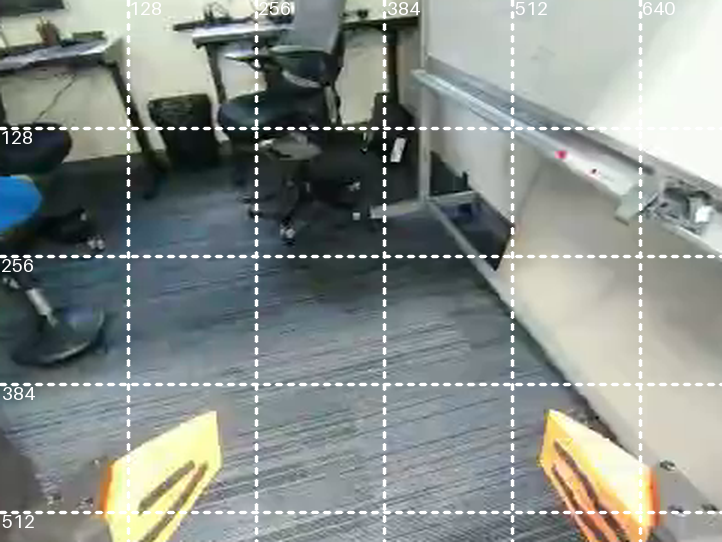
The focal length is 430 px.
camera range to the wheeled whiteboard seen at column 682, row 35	0.73 m
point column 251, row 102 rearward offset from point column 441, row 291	0.37 m
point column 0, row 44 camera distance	2.56 m
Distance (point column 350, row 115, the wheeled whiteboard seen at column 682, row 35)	2.69 m
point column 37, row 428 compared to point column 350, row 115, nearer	point column 37, row 428
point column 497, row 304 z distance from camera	1.61 m
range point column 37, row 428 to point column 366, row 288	1.18 m
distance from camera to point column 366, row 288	1.76 m
